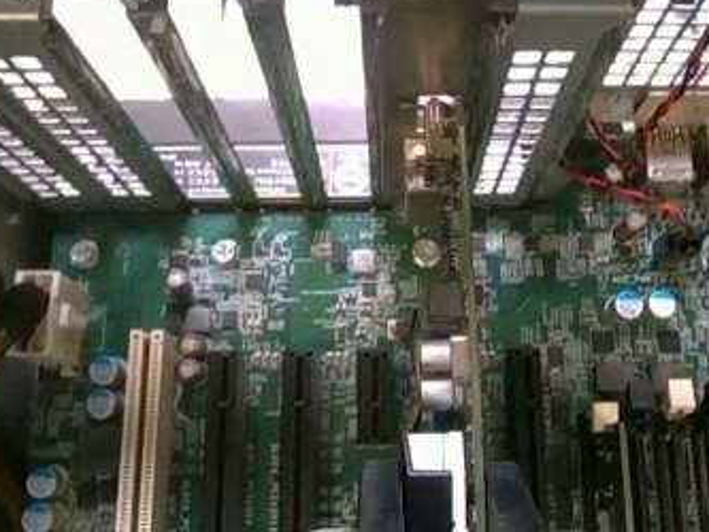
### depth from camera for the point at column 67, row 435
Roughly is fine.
23 centimeters

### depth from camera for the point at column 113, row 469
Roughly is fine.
23 centimeters

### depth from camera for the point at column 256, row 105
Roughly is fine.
18 centimeters

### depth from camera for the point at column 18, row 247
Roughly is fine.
24 centimeters

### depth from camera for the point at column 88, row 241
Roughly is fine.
25 centimeters

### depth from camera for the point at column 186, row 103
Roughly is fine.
18 centimeters

